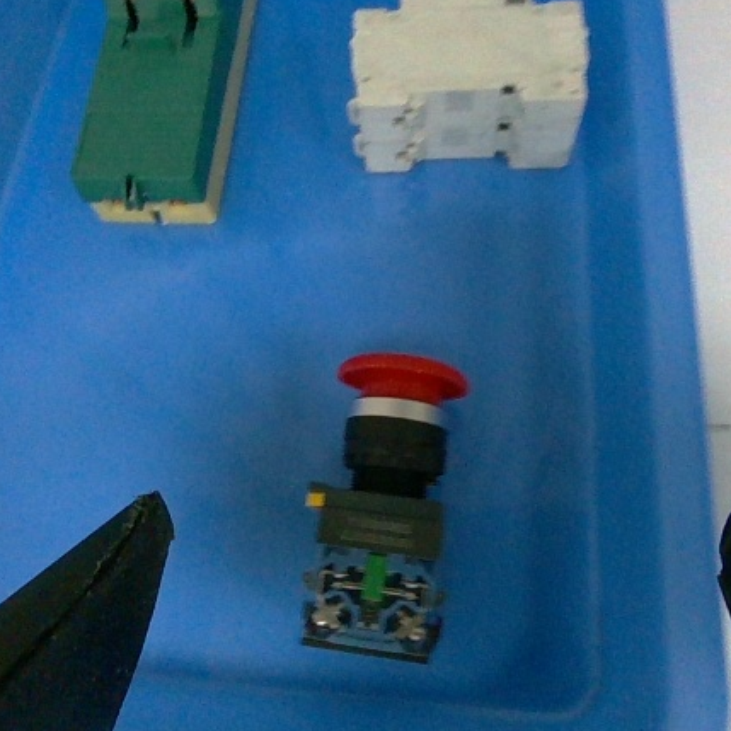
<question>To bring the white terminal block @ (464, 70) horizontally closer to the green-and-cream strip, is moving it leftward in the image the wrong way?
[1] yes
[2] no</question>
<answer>[2]</answer>
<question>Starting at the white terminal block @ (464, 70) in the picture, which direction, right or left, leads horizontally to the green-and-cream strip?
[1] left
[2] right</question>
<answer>[1]</answer>
